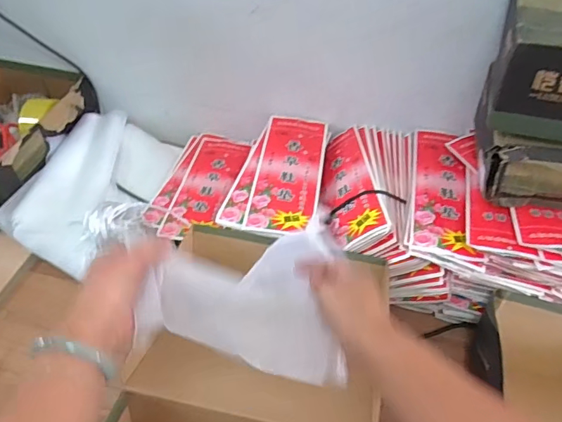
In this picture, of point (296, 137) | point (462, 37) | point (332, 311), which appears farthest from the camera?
point (296, 137)

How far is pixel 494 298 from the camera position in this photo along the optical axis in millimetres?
728

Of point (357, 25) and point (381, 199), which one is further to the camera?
point (357, 25)

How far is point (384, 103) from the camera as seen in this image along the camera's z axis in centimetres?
92.9

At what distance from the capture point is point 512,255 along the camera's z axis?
0.680 meters

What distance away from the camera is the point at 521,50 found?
54.8 cm

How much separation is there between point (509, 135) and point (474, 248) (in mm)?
168

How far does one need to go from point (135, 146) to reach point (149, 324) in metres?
0.672

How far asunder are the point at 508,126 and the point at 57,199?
2.589ft

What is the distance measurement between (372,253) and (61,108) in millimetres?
697

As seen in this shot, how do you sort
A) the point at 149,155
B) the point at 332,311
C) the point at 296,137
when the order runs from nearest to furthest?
1. the point at 332,311
2. the point at 296,137
3. the point at 149,155

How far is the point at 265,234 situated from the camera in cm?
78.7

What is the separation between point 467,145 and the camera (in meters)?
0.819

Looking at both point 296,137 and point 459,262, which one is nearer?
point 459,262

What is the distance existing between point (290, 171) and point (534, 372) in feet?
1.672

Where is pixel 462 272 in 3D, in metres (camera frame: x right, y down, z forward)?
(0.286, 0.096, 0.738)

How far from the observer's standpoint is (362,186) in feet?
2.702

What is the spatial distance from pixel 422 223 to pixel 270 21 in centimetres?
49.2

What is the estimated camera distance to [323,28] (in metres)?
0.904

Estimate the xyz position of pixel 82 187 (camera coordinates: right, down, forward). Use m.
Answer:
(-0.394, -0.046, 0.936)

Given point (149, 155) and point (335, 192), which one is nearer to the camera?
point (335, 192)

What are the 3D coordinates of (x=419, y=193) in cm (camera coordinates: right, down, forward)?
(23.3, -2.9, 78.9)

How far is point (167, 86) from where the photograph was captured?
1.054 m
